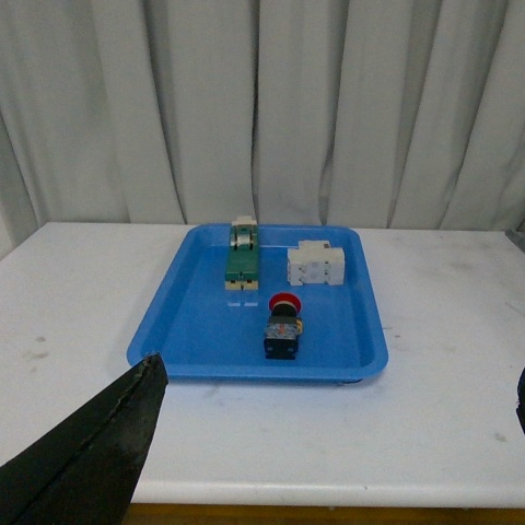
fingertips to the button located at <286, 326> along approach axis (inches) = 12
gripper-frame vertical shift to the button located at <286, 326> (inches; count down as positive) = 9
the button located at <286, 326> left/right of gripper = left
